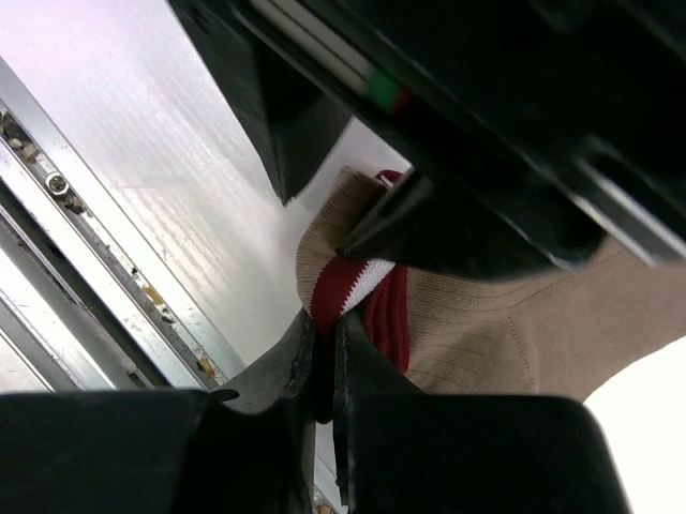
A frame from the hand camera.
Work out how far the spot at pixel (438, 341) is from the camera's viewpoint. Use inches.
6.4 in
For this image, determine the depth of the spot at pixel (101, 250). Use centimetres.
16.0 cm
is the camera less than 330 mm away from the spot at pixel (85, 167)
Yes
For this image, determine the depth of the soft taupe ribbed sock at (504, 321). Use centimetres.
16.6 cm
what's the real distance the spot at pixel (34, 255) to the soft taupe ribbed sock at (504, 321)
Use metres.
0.182 m
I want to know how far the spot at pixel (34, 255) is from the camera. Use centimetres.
15.9 cm
